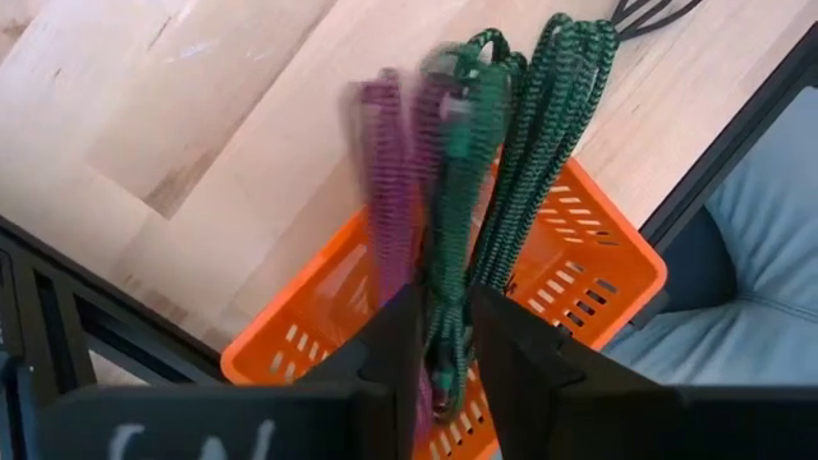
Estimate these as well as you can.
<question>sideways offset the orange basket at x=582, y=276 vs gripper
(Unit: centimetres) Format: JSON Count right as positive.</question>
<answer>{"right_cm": 7.2}</answer>
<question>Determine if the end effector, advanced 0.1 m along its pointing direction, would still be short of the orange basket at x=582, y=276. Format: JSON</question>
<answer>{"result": false}</answer>
